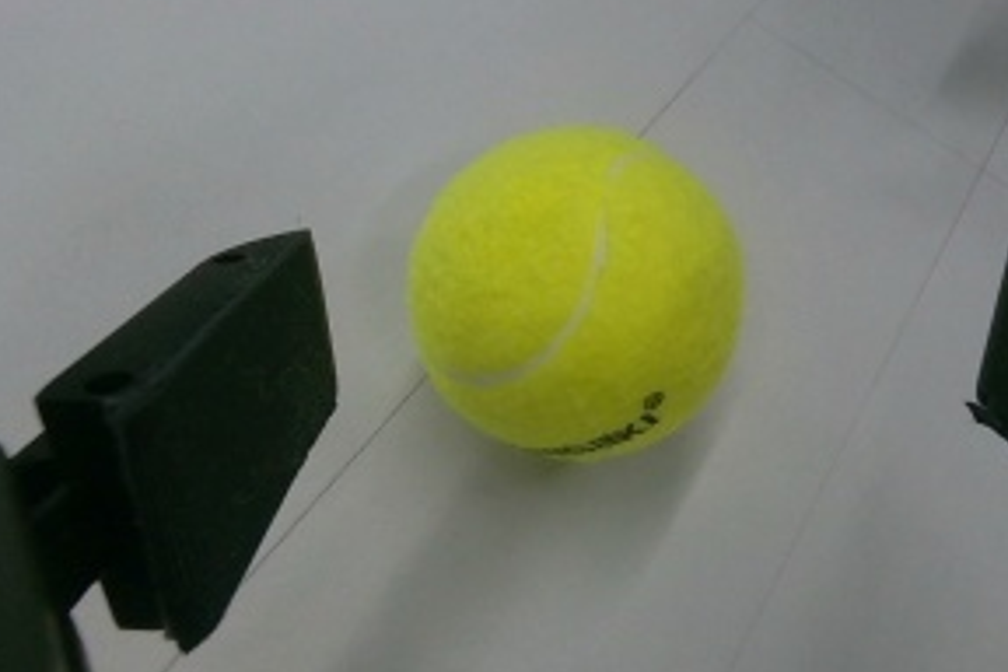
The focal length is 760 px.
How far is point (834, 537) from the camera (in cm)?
18.0
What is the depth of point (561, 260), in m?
0.12
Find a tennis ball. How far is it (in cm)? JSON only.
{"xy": [575, 264], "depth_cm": 12.5}
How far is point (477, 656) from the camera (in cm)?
15.1
